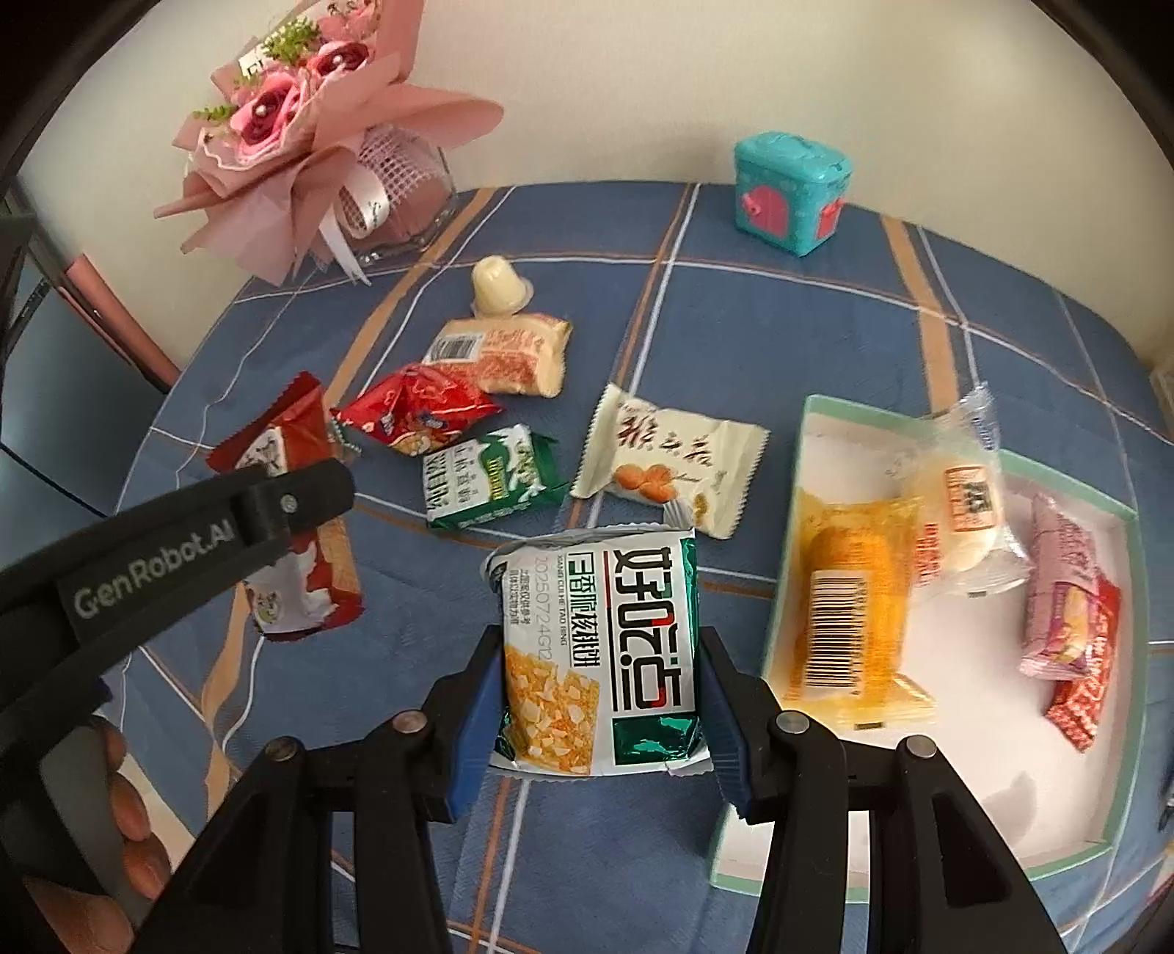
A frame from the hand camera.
<question>How wide do my fingers need to spread to hold the green-and-white snack packet near (495, 475)?</question>
<answer>44 mm</answer>
<question>Need to know how long the green-and-white snack packet near (495, 475) is before moving on.</question>
<answer>70 mm</answer>
<question>What depth would a depth sensor at the camera report for the green-and-white snack packet near (495, 475)?</question>
<answer>219 mm</answer>
<question>I'd like the distance from the camera to the teal toy box.</question>
<answer>233 mm</answer>
